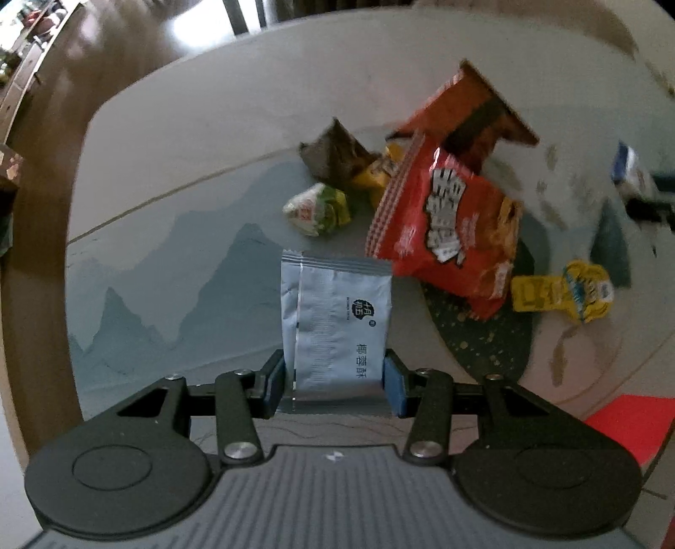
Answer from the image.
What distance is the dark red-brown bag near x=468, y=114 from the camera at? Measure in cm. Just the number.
18.6
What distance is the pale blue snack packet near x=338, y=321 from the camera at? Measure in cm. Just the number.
14.3
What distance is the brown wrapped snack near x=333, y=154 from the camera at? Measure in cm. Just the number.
20.5
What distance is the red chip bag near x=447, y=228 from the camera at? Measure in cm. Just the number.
18.1
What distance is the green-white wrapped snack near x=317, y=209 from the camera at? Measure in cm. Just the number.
21.2
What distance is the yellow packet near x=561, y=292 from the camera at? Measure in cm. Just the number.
19.5
